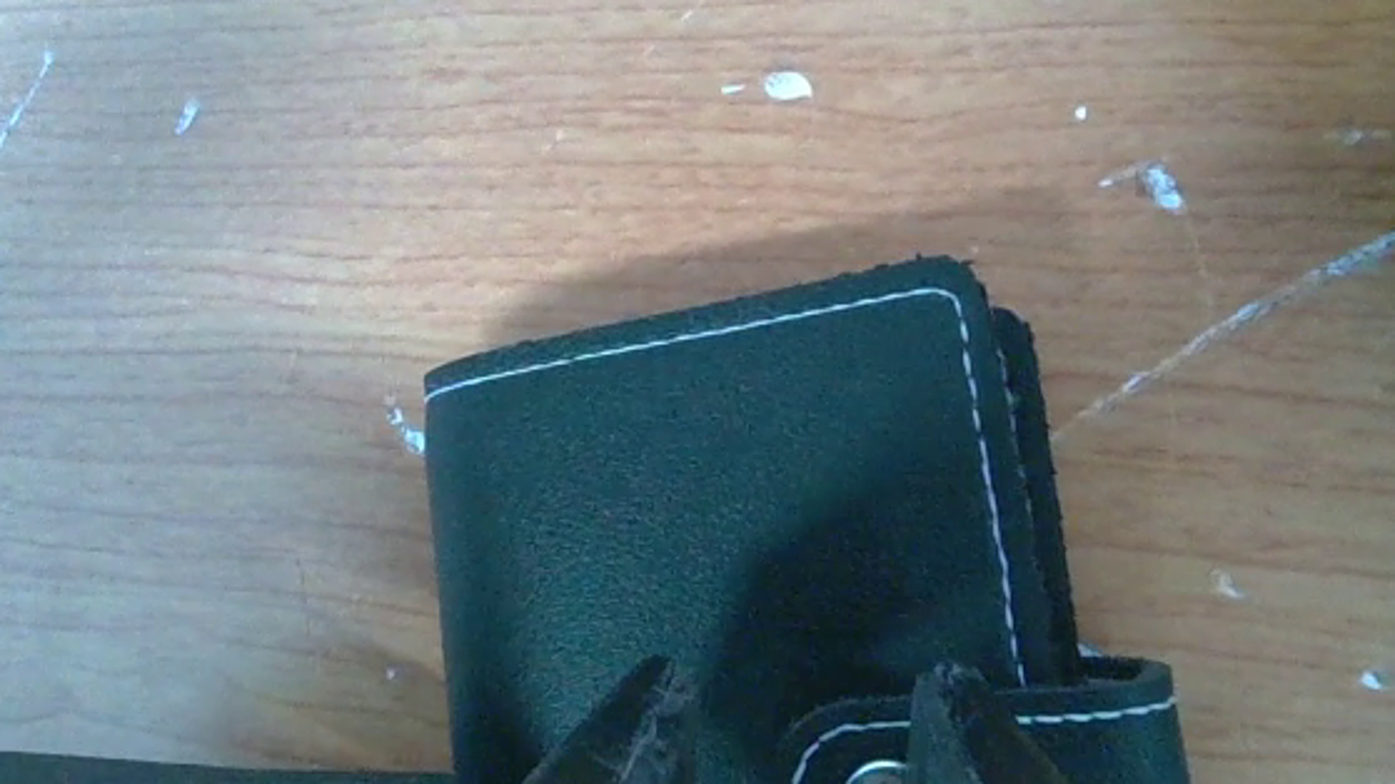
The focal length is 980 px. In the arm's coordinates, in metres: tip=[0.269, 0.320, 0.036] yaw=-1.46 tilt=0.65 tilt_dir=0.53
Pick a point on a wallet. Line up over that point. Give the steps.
Wallet: at (789, 493)
Where the gripper would land: (820, 697)
Gap right in the picture ≈ -0.004 m
Gap up in the picture ≈ 0.021 m
Picture right, in the arm's axes = (cos(yaw), sin(yaw)) = (cos(-1.46), sin(-1.46)) = (0.111, -0.994)
Picture up, in the arm's axes = (-sin(yaw), cos(yaw)) = (0.994, 0.111)
Move = gap right × picture right + gap up × picture up = -0.004 × (0.111, -0.994) + 0.021 × (0.994, 0.111) = (0.020, 0.006) m
New position = tip + move = (0.269, 0.320) + (0.020, 0.006) = (0.289, 0.326) m
Length of the move = √(0.020² + 0.006²) = 0.021 m
Lined up before the move (within 0.02 m)? 0.021 ≥ 0.02, so no
